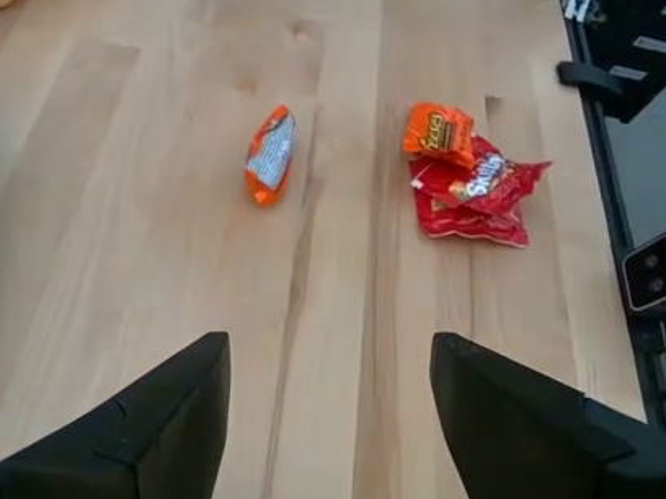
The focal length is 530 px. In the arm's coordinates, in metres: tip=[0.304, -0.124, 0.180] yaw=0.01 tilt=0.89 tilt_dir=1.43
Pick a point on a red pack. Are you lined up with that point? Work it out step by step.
Red pack: pixel (485, 188)
Spot straight below the gripper: (243, 487)
Gap right in the image ≈ 0.154 m
Gap up in the image ≈ 0.191 m
Image right, in the arm's axes = (cos(yaw), sin(yaw)) = (cos(0.01), sin(0.01)) = (1.000, 0.010)
Image up, in the arm's axes = (-sin(yaw), cos(yaw)) = (-0.010, 1.000)
Move = gap right × image right + gap up × image up = 0.154 × (1.000, 0.010) + 0.191 × (-0.010, 1.000) = (0.152, 0.193) m
Target = tip + move = (0.304, -0.124) + (0.152, 0.193) = (0.456, 0.069) m
Distance to move = √(0.152² + 0.193²) = 0.246 m
Lined up (within 0.02 m)? 0.246 ≥ 0.02, so no
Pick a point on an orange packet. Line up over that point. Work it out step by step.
Orange packet: pixel (438, 136)
Spot straight below the gripper: (243, 487)
Gap right in the image ≈ 0.129 m
Gap up in the image ≈ 0.241 m
Image right, in the arm's axes = (cos(yaw), sin(yaw)) = (cos(0.01), sin(0.01)) = (1.000, 0.010)
Image up, in the arm's axes = (-sin(yaw), cos(yaw)) = (-0.010, 1.000)
Move = gap right × image right + gap up × image up = 0.129 × (1.000, 0.010) + 0.241 × (-0.010, 1.000) = (0.127, 0.242) m
Target = tip + move = (0.304, -0.124) + (0.127, 0.242) = (0.431, 0.118) m
Distance to move = √(0.127² + 0.242²) = 0.273 m
Lined up before moving (within 0.02 m)? 0.273 ≥ 0.02, so no
